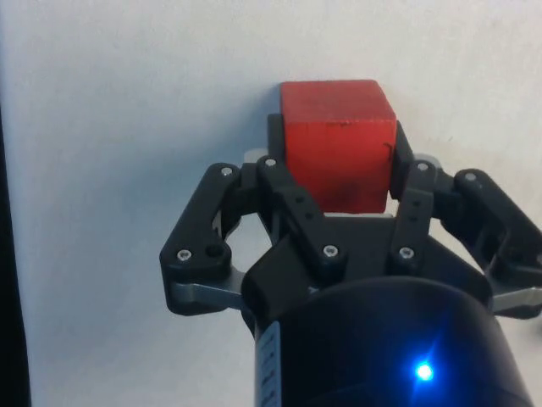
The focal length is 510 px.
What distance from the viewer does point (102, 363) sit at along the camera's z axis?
1.237 feet

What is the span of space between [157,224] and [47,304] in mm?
101

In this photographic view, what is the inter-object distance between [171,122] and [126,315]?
147mm

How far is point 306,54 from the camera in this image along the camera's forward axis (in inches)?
10.12

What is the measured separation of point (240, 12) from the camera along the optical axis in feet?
0.803

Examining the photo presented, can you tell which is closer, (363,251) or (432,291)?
(432,291)

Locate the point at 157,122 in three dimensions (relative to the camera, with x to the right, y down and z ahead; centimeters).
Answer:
(-6.1, -4.8, 27.4)

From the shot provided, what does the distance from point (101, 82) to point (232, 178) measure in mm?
115

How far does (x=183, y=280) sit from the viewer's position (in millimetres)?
153

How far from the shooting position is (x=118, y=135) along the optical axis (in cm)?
27.8

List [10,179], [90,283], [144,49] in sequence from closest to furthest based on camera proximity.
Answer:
[144,49], [10,179], [90,283]

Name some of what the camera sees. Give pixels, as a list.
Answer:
- red cube (339, 142)

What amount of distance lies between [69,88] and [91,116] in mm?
17

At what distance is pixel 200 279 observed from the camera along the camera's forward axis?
153mm

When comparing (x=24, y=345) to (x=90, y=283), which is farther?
(x=24, y=345)

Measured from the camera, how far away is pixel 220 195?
18.0 centimetres

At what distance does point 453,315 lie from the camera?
0.115 metres

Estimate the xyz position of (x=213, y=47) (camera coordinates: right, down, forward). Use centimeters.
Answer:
(-2.9, -8.1, 25.3)
